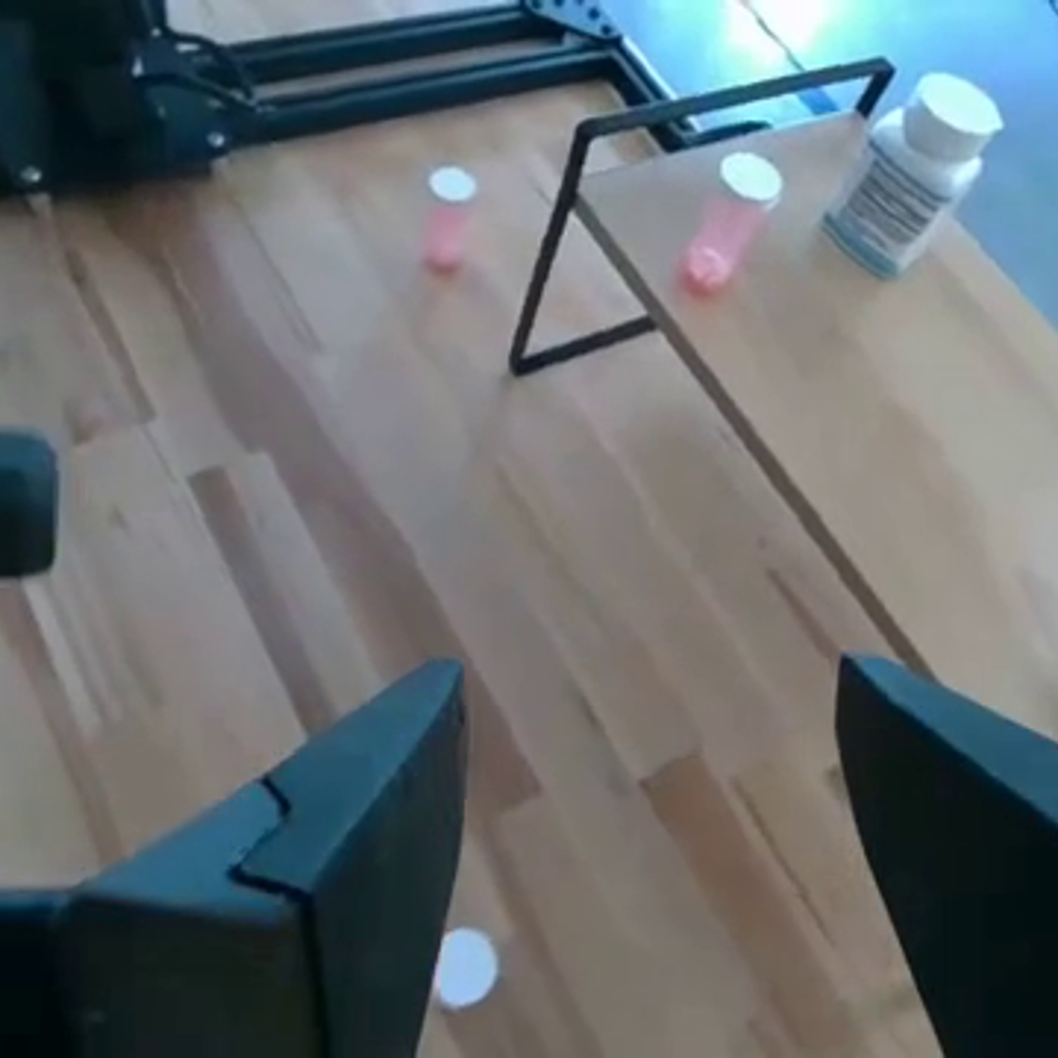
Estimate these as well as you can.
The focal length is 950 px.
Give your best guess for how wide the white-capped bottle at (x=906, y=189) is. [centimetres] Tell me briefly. Approximately 5.0 centimetres.
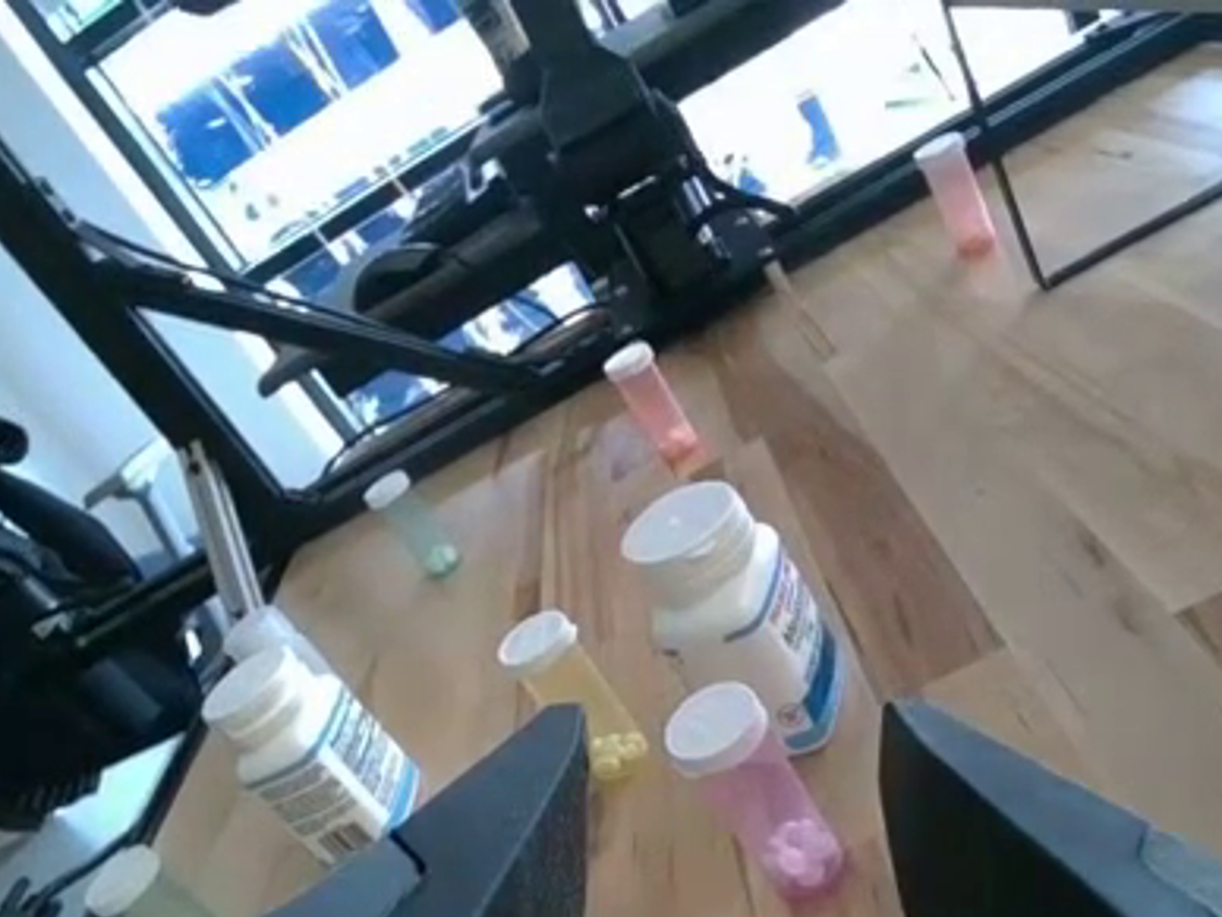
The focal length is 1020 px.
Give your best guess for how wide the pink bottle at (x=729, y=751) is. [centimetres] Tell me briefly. Approximately 2.1 centimetres.
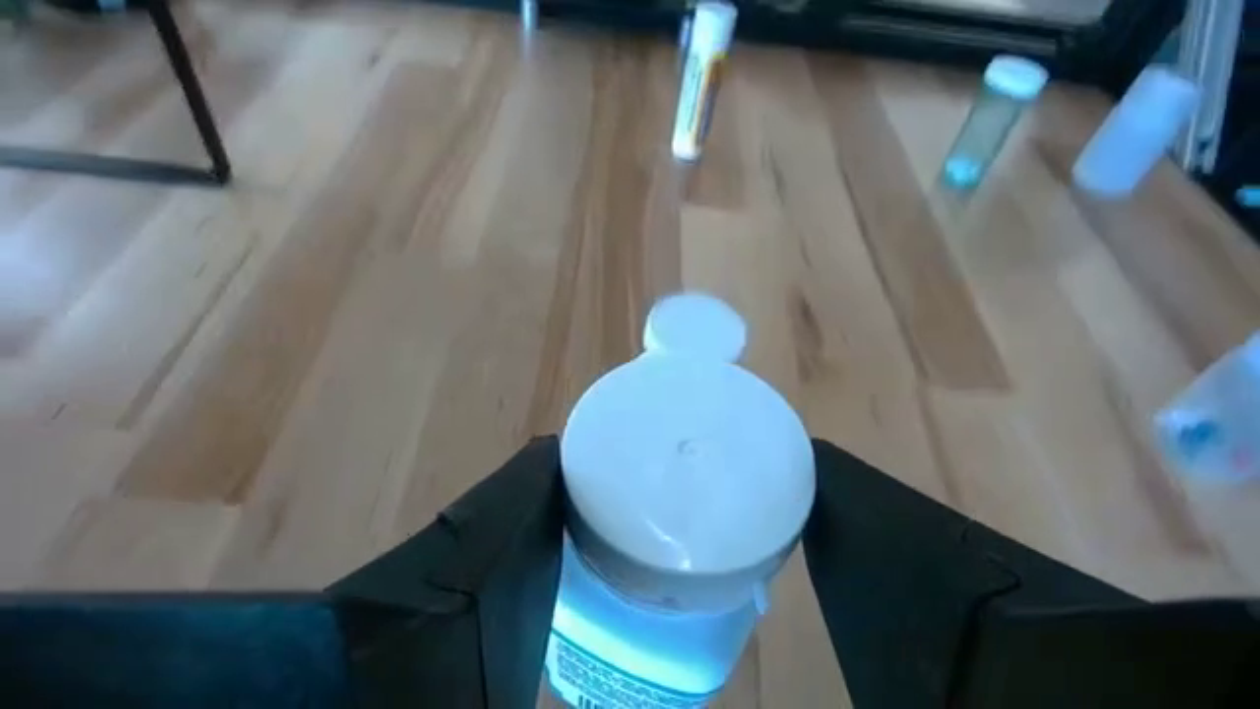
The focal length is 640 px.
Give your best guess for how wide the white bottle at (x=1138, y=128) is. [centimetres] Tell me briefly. Approximately 3.4 centimetres.
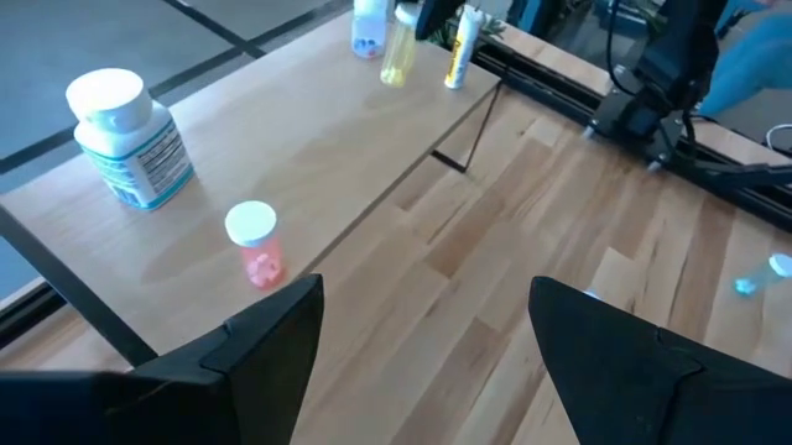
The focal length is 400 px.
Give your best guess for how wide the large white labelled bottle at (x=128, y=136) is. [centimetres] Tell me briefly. Approximately 5.3 centimetres.
